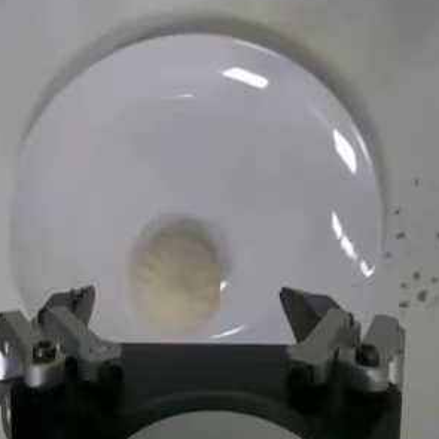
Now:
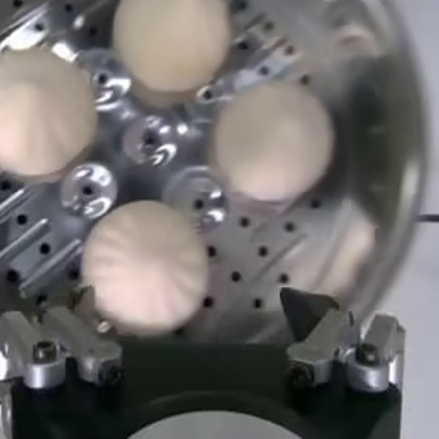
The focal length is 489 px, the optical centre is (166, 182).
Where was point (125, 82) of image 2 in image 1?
out of view
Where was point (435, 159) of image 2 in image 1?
out of view
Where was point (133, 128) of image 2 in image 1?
out of view
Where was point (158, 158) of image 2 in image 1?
out of view
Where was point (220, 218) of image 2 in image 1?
out of view
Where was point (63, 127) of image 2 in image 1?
out of view
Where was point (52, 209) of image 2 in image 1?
out of view
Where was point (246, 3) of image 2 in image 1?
out of view
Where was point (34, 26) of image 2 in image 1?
out of view
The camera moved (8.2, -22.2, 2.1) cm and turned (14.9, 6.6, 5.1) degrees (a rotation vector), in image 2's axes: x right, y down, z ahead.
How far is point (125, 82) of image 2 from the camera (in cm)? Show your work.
Match in image 1: out of view, so can't triangulate
Depth ~ 32.2 cm
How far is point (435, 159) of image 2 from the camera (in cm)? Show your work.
Match in image 1: out of view, so can't triangulate
Depth ~ 51.1 cm
